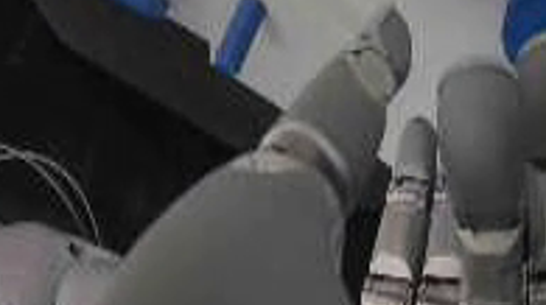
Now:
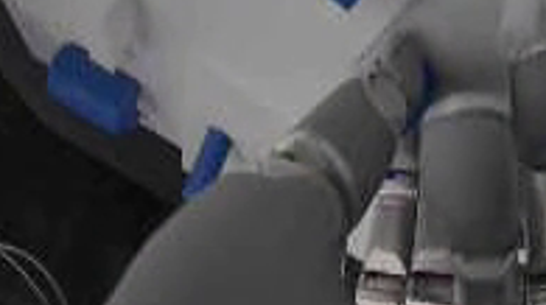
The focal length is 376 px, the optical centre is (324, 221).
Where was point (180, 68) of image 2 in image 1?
out of view
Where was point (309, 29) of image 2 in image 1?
out of view
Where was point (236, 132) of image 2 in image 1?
out of view
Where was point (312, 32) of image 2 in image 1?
out of view
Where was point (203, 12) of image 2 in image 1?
out of view
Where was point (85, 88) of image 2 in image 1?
out of view
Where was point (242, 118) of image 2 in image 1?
out of view
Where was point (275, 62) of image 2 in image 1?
out of view
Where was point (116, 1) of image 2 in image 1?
out of view
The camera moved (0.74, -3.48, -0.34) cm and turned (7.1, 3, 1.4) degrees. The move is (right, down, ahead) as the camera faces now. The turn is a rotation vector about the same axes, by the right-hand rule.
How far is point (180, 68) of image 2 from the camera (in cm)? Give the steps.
Same point in image 1: out of view, so can't triangulate
Depth by eye ~ 19.2 cm
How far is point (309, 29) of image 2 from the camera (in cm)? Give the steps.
Same point in image 1: out of view, so can't triangulate
Depth by eye ~ 12.3 cm
